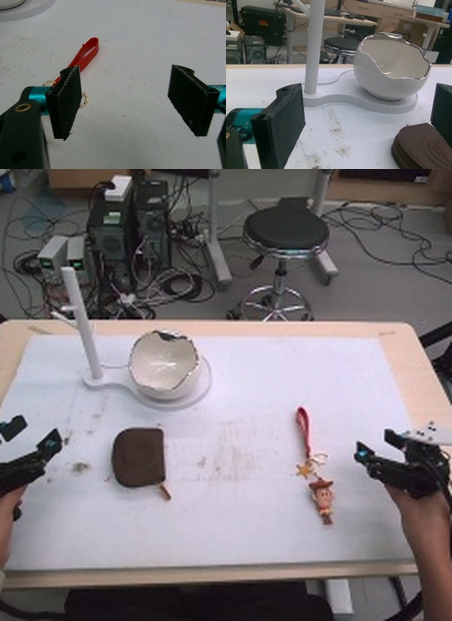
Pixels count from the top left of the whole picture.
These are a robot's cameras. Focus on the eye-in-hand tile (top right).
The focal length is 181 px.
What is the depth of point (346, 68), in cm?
46.0
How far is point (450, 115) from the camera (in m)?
0.09
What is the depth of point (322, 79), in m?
0.36
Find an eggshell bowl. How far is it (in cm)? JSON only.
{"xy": [392, 68], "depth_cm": 37.8}
